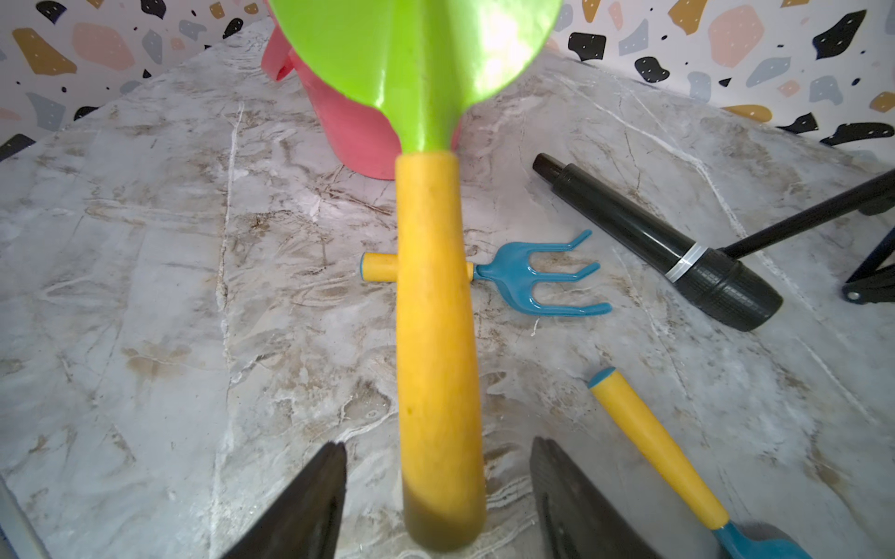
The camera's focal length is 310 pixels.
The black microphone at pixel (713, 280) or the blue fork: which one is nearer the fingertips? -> The blue fork
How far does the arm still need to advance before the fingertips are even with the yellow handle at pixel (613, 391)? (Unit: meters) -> Roughly 0.107m
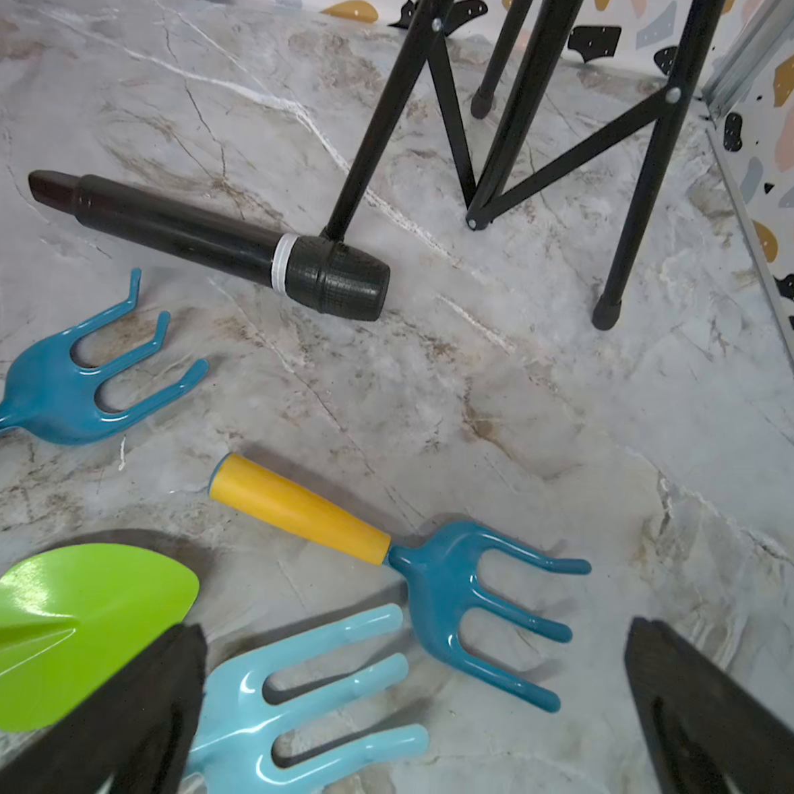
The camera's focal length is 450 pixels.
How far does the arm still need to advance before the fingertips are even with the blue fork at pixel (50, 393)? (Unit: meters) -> Roughly 0.163m
